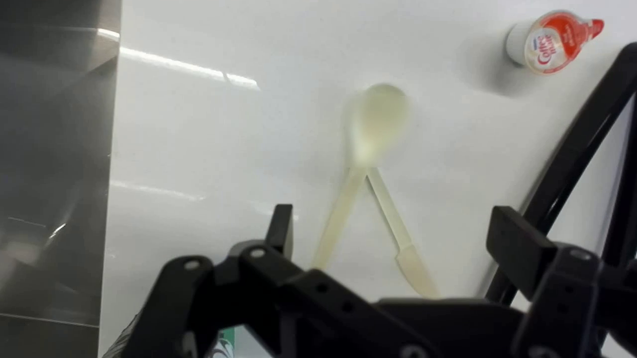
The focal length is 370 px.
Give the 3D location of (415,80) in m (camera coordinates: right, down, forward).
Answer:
(0.061, -0.065, 0.234)

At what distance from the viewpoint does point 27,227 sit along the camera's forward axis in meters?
0.420

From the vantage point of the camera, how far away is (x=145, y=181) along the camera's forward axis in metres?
0.246

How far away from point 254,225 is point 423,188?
12.4 cm

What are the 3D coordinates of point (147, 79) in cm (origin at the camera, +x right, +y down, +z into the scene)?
(-10.7, -6.3, 22.5)

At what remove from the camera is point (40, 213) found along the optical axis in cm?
41.6

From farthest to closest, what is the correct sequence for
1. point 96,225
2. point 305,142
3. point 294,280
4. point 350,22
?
point 96,225 > point 305,142 > point 350,22 > point 294,280

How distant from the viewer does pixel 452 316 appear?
0.090 m

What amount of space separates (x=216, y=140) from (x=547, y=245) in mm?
192

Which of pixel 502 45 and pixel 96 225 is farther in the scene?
pixel 96 225

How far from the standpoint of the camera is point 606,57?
237 millimetres

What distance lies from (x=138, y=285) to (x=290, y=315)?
224 millimetres

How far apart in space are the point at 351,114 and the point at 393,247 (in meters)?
0.107

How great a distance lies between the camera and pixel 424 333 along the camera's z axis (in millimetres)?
82

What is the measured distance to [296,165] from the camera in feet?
0.816

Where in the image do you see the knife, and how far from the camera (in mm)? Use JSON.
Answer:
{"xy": [402, 233], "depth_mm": 272}

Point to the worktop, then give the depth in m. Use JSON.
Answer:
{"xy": [214, 144], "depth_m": 0.241}

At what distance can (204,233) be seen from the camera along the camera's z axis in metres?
0.262

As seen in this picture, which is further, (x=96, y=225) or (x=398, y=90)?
(x=96, y=225)
